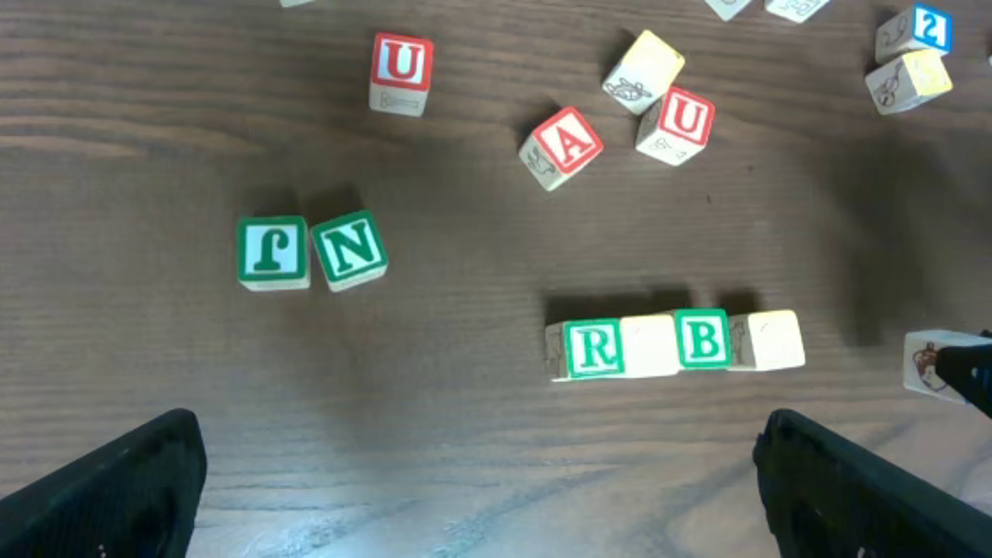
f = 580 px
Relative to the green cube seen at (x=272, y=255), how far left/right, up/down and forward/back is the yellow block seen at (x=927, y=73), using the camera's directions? Right 38.4 centimetres, then up 11.5 centimetres, then forward 10.6 centimetres
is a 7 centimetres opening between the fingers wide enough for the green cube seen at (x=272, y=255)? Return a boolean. True
